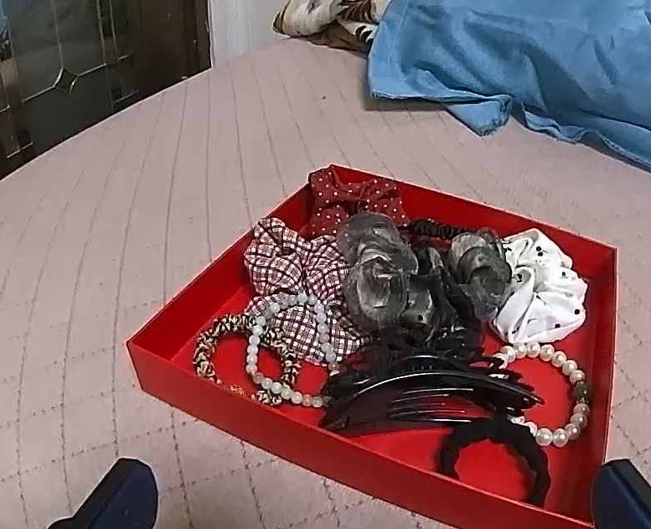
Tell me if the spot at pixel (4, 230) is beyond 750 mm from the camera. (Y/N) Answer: N.
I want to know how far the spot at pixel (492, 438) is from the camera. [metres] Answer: Roughly 0.236 m.
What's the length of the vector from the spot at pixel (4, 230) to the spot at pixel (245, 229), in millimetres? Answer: Roughly 247 mm.
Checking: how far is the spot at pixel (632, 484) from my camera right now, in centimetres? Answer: Roughly 8.2 cm.
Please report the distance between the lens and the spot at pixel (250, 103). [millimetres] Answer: Roughly 655 mm.
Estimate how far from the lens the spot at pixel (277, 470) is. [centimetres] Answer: Roughly 23.2 cm.
